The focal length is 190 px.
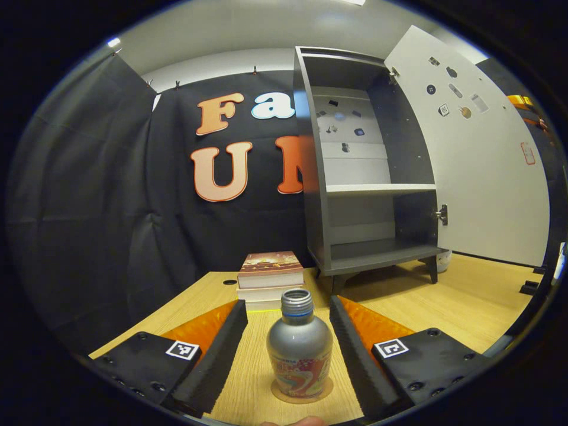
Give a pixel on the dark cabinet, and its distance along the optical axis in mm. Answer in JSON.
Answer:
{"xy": [370, 177], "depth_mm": 702}

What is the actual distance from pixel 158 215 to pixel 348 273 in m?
0.935

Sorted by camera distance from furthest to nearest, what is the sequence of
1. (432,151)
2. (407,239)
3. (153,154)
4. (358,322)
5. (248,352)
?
(153,154) → (407,239) → (432,151) → (248,352) → (358,322)

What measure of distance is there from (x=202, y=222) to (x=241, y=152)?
43.8 centimetres

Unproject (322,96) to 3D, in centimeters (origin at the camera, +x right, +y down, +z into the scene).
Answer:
(17.8, -62.7, 72.0)

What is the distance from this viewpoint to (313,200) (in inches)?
20.89

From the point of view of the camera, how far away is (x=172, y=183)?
2.903 ft

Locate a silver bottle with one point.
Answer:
(299, 348)

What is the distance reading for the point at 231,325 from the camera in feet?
0.325

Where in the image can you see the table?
[442,307]

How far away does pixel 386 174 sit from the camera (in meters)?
0.699

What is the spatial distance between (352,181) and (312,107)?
0.379 meters

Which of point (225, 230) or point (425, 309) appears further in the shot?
point (225, 230)

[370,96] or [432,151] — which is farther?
[370,96]

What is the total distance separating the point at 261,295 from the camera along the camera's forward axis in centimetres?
45.8

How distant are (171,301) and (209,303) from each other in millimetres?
132

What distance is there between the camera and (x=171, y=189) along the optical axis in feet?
2.901

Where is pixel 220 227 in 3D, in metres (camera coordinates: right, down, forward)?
(-0.307, 0.080, 0.882)

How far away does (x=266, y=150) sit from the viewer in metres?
0.851

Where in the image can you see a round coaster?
(303, 401)

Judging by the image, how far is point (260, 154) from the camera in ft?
2.794
